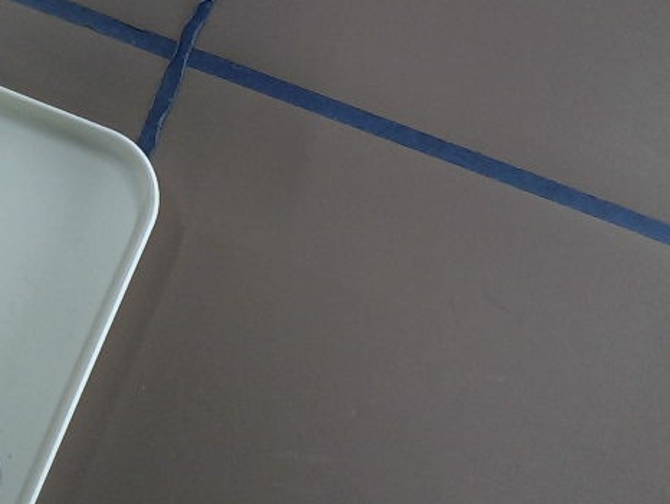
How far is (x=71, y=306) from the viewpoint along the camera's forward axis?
318 millimetres

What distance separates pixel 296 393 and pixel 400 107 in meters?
0.150

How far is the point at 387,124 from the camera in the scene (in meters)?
0.333

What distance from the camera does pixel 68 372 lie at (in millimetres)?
316

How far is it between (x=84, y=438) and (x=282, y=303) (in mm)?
112

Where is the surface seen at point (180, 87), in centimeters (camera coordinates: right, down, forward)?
(-7.7, -8.2, 32.9)

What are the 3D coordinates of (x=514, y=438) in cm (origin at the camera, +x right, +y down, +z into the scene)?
(8.7, 9.0, 32.8)

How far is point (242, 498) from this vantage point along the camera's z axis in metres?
0.320

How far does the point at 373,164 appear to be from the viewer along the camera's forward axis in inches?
13.06

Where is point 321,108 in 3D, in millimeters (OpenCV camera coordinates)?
(-7, -72, 332)

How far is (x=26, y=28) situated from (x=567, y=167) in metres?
0.278

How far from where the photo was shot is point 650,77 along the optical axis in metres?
0.341

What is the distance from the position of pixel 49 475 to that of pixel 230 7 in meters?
0.241

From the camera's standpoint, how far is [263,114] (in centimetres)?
33.0

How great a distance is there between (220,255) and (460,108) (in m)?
0.141

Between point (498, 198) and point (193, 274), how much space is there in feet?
0.509

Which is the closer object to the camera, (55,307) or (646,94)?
(55,307)

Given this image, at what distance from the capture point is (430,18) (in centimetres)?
33.7

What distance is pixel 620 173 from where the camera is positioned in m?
0.337
